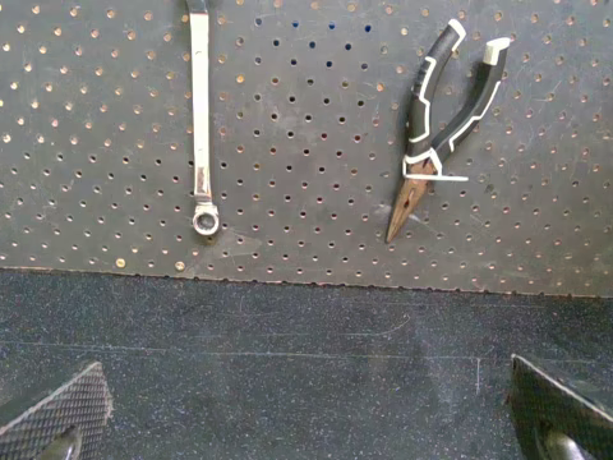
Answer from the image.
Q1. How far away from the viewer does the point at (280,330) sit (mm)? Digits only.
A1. 320

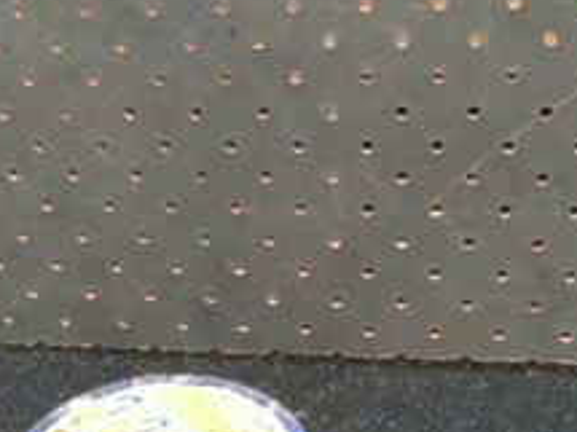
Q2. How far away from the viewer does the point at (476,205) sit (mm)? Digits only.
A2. 332

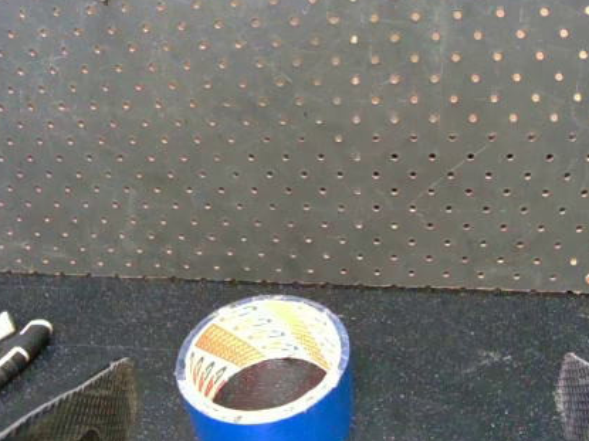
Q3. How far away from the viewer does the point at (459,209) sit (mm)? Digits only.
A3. 321

